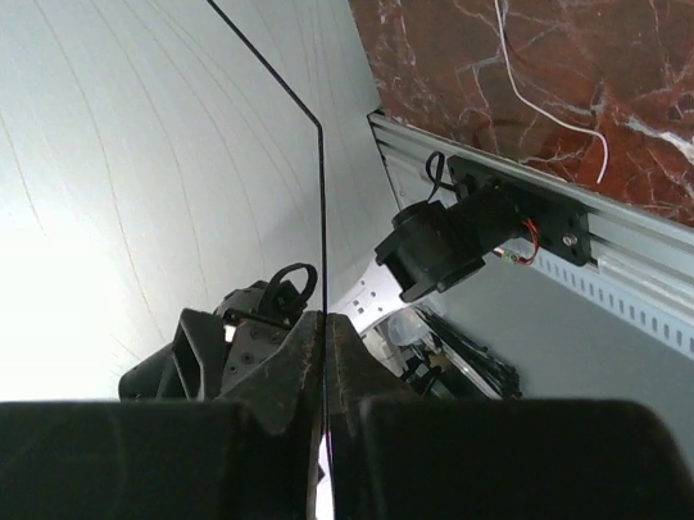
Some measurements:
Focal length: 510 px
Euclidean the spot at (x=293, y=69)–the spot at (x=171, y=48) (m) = 0.16
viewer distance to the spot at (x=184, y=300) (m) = 0.78
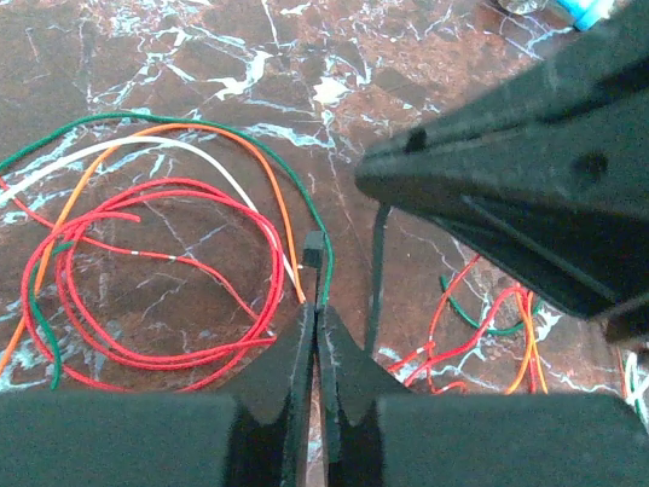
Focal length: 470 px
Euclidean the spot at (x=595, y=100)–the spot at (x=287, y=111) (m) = 0.16
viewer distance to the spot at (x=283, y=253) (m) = 0.20
